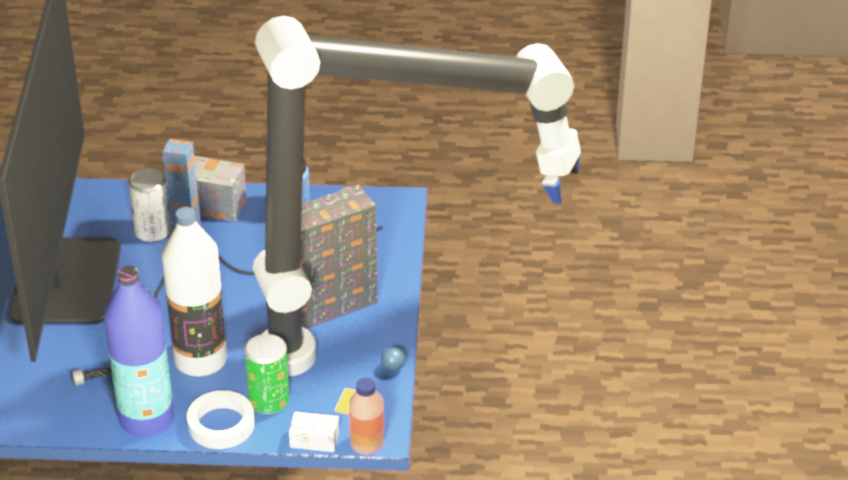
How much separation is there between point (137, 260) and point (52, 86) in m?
0.37

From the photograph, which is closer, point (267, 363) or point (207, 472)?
point (267, 363)

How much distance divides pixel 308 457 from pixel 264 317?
33.4 cm

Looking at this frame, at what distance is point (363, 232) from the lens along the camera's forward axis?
123.79 inches

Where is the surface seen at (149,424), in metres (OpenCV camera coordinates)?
(-0.435, 0.292, 3.003)

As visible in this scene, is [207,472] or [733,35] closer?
[207,472]

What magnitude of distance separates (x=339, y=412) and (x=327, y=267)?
25.0cm

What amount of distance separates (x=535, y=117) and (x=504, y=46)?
2039 mm

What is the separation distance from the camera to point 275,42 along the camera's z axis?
274.0 centimetres

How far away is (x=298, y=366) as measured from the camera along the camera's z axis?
10.210 feet

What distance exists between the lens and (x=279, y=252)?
2976 mm

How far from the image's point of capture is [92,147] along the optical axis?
15.472ft

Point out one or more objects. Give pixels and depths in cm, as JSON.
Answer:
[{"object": "bottle", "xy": [138, 357], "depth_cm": 290.7}, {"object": "bolt", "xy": [88, 375], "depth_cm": 310.3}]

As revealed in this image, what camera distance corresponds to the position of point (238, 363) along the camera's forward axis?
10.329 ft

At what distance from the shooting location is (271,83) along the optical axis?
2786mm

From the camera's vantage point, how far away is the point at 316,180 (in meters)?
4.62

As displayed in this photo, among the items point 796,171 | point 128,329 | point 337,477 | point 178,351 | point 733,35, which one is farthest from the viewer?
point 733,35

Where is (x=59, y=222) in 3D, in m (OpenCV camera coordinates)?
(-0.618, -0.030, 3.215)
